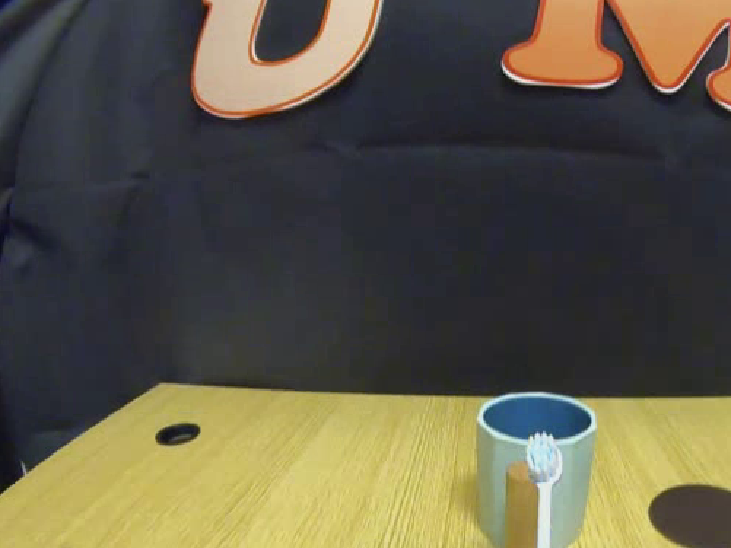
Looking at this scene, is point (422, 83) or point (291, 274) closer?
point (422, 83)

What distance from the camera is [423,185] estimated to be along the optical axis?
0.472 metres

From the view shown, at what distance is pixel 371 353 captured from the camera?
539 millimetres

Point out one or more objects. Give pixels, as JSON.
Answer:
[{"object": "toothbrush", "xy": [542, 516]}]

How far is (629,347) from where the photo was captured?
441mm

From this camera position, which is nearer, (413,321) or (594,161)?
(594,161)

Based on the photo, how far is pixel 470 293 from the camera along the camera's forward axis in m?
0.483

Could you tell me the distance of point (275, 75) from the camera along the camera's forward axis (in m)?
0.497

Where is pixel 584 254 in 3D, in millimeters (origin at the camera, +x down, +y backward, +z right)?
(-28, -435, 217)

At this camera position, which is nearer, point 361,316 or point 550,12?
point 550,12

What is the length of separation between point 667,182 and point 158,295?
25.45 inches

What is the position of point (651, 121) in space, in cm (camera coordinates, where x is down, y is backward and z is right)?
(-18.9, -38.1, 26.1)

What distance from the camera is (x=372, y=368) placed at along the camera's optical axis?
0.543 metres

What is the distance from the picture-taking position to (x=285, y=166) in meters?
0.517

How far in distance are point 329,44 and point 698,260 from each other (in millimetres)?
484

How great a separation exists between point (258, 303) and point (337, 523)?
13.00 inches

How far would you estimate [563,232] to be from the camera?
0.437 m

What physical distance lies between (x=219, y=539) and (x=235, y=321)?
33.4cm
